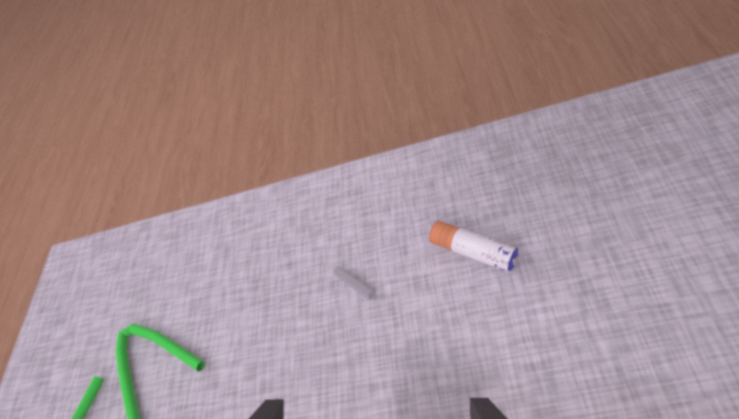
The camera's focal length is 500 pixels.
Find the real distance, not the image one, between the point at (197, 93) and the battery at (474, 245).
=> About 2.009 metres
Give me the range from the camera to the battery at (474, 245).
=> About 0.277 metres
Along the viewing direction, how far away is the point at (181, 92)?
=> About 2.107 metres
So how far is the point at (428, 316) from the point at (210, 41)?
=> About 2.291 metres
Tell me whether the point at (428, 316) is closer to the camera than the point at (210, 41).
=> Yep
Farther one, the point at (197, 93) or the point at (407, 246)?
=> The point at (197, 93)
How far would I have to move to get from the point at (734, 252) to the point at (133, 191) in a straight line?
=> About 1.897 metres
